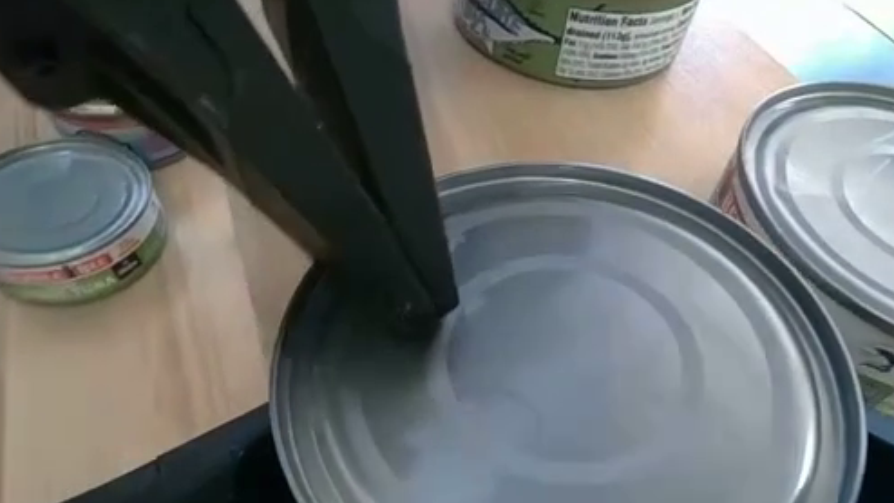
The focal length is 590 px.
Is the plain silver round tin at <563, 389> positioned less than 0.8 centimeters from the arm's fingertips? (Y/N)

N

